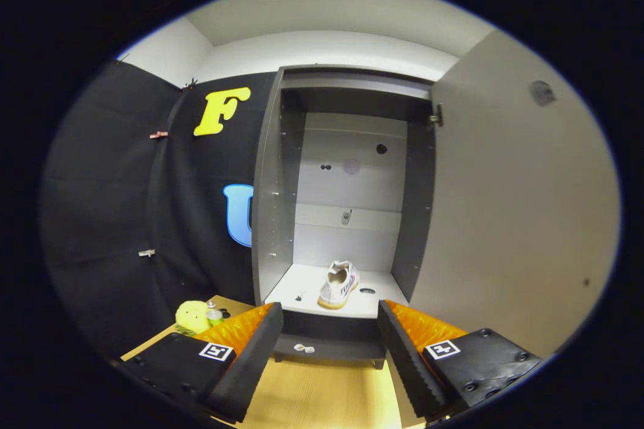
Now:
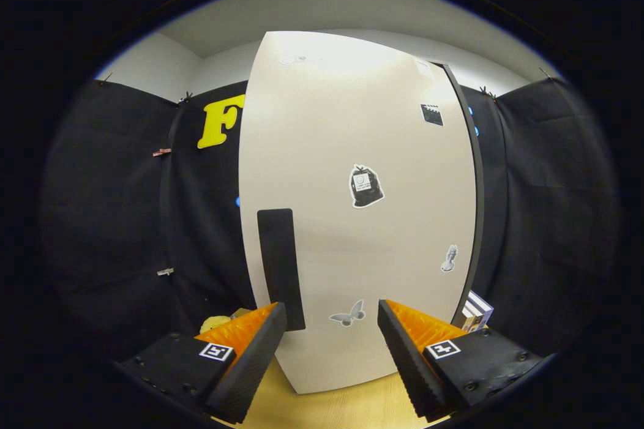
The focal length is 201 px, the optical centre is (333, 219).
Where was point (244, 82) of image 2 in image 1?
[249, 75]
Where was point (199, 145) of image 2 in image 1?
[195, 132]
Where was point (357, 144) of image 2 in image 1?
moved
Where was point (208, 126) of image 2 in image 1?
[207, 114]
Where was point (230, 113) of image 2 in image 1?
[230, 104]
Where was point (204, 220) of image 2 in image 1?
[190, 205]
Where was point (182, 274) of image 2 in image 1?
[162, 256]
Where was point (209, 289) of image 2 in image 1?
[187, 273]
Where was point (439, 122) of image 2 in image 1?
moved
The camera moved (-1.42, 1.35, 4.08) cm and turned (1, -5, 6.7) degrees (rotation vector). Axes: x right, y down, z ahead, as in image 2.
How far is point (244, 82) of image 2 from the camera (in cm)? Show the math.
In image 1: (249, 75)
Lens distortion: too large to triangulate
Depth ≈ 75.2 cm
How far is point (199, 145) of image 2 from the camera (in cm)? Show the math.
In image 1: (195, 132)
Lens distortion: too large to triangulate
Depth ≈ 79.6 cm
